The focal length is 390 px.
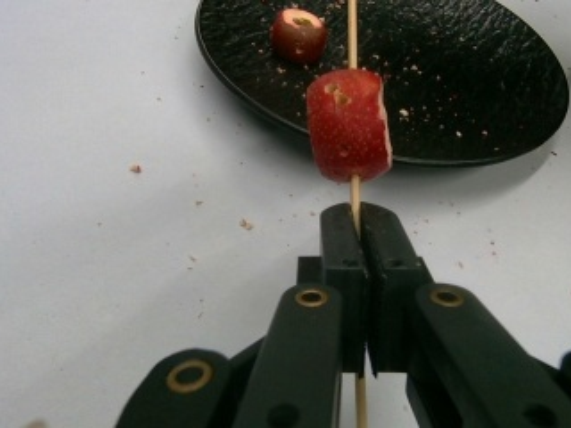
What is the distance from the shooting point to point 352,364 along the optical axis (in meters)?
0.078

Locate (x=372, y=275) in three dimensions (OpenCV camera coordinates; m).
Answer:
(0.018, 0.013, 0.081)

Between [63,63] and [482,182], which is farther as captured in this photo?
[63,63]

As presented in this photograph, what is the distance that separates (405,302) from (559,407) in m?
0.031

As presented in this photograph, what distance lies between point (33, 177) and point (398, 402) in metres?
0.162

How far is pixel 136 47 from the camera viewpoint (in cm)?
22.3

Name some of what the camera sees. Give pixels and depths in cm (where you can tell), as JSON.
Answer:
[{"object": "thin wooden skewer", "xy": [352, 34]}, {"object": "black slate plate", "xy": [471, 81], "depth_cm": 21.7}]

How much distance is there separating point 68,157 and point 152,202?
0.044 metres

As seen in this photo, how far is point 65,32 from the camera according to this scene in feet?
0.737

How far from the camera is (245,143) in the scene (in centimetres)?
18.5

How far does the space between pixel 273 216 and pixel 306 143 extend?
0.155 feet

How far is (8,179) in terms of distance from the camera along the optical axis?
16.2 centimetres

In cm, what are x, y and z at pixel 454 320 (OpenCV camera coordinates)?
(2.8, 1.8, 6.2)

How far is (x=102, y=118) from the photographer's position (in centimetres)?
18.7

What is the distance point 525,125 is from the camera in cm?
18.2

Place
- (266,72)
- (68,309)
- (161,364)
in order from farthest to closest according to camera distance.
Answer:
(266,72)
(68,309)
(161,364)

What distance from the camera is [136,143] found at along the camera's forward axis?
179mm

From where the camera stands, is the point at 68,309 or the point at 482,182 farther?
the point at 482,182
